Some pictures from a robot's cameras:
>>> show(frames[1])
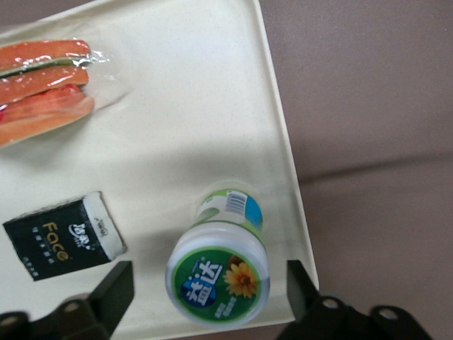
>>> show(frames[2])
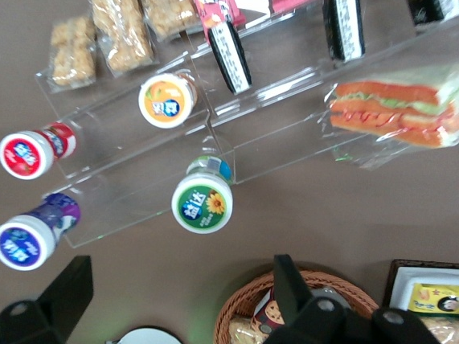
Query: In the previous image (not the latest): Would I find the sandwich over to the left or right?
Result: left
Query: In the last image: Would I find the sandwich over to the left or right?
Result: right
